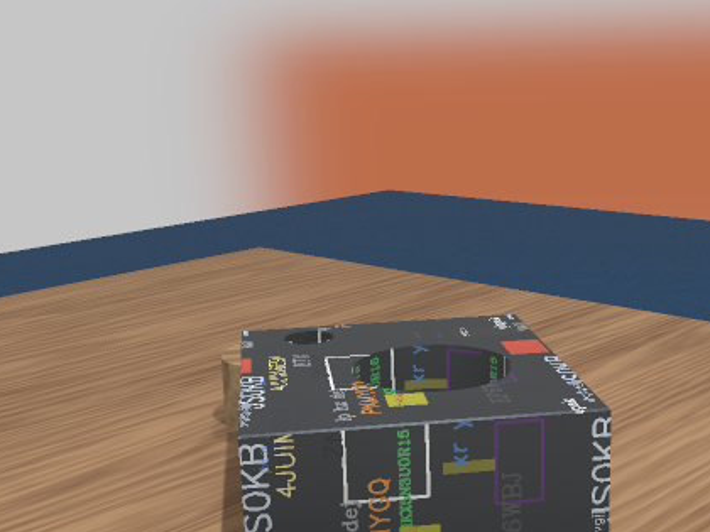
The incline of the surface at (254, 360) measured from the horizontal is 0 degrees.
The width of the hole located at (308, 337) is 0.015 m.
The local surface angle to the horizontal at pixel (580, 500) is 90 degrees.
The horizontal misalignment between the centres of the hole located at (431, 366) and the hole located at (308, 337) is 0.049 m.
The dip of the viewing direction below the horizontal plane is 11 degrees.
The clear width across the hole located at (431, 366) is 0.043 m.
